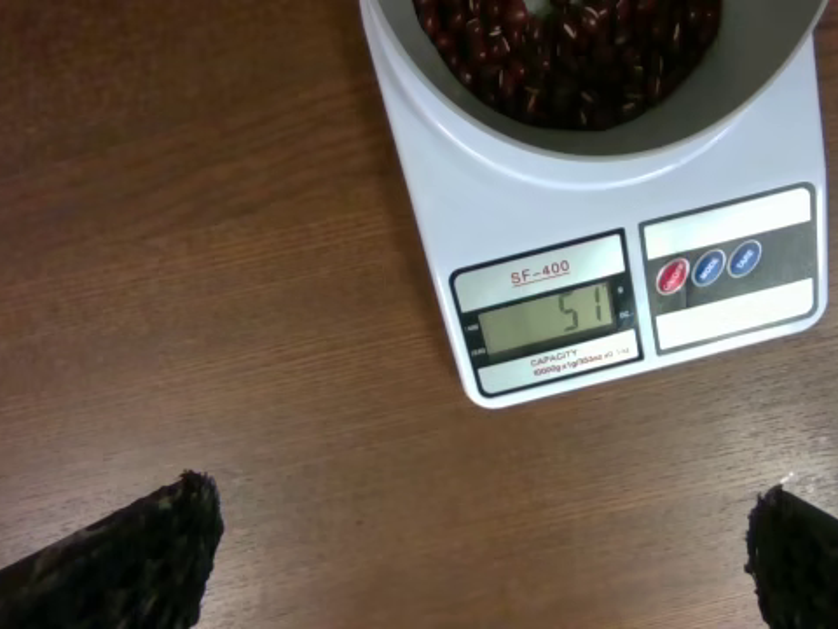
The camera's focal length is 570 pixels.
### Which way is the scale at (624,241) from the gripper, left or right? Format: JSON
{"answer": "right"}

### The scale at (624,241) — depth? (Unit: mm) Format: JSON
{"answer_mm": 214}

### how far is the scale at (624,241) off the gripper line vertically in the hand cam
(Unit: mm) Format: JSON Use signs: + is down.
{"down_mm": -3}

